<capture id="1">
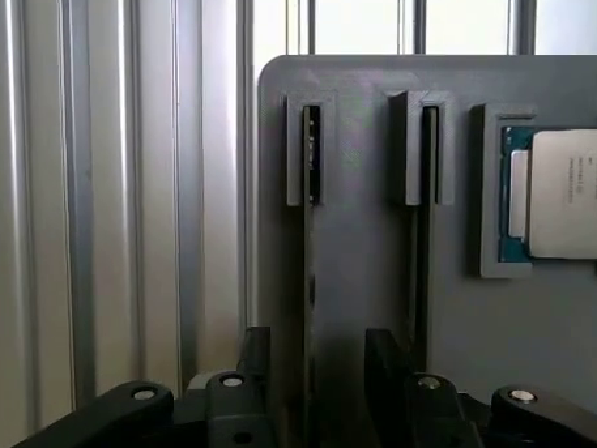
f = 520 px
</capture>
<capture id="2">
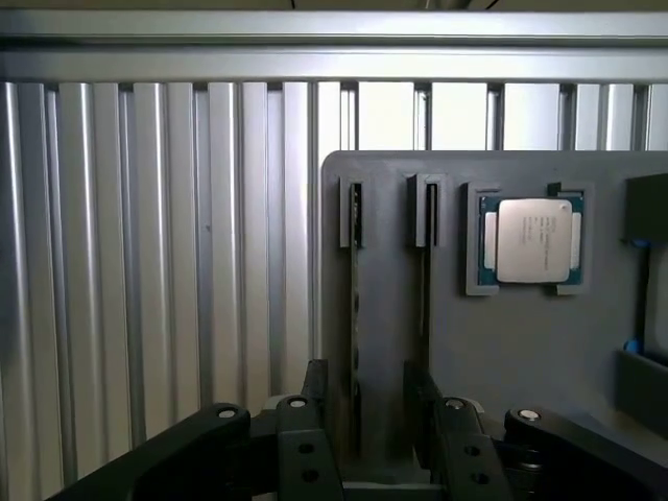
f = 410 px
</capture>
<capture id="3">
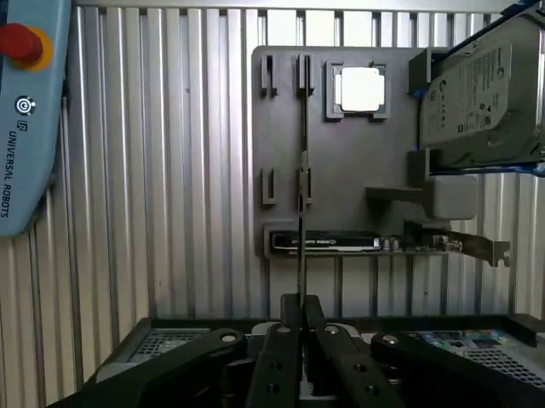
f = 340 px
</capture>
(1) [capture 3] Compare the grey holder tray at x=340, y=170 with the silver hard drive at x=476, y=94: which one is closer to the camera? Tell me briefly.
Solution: The silver hard drive is in front.
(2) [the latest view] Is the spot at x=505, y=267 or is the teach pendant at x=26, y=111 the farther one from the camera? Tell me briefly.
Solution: The spot at x=505, y=267, I'd say.
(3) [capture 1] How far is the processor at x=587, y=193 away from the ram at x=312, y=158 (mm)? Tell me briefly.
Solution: Close to 90 mm.
